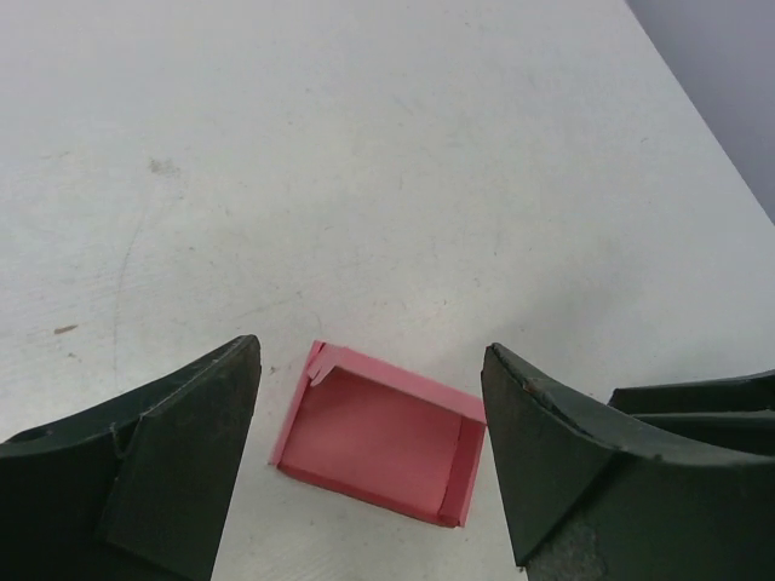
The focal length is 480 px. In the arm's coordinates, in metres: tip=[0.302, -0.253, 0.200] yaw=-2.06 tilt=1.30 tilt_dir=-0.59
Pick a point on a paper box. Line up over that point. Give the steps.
Paper box: at (375, 432)
Spot straight below the gripper: (285, 423)
Error right in the image ≈ 0.063 m
Error up in the image ≈ -0.003 m
Image right, in the arm's axes = (cos(yaw), sin(yaw)) = (cos(-2.06), sin(-2.06)) = (-0.470, -0.883)
Image up, in the arm's axes = (-sin(yaw), cos(yaw)) = (0.883, -0.470)
Move = error right × image right + error up × image up = 0.063 × (-0.470, -0.883) + (-0.003) × (0.883, -0.470) = (-0.032, -0.054) m
New position = tip + move = (0.302, -0.253) + (-0.032, -0.054) = (0.270, -0.307) m
Length of the move = √((-0.032)² + (-0.054)²) = 0.063 m
Lined up before the move (within 0.02 m)? 0.063 ≥ 0.02, so no
